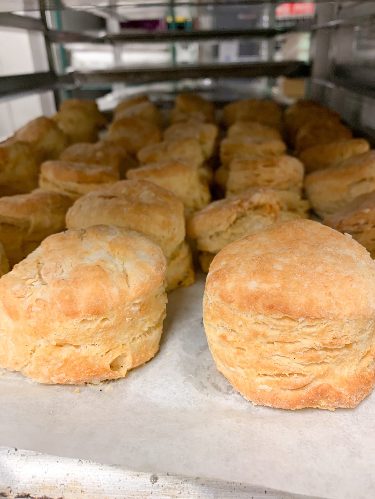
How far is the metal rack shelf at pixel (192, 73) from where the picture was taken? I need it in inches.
41.3
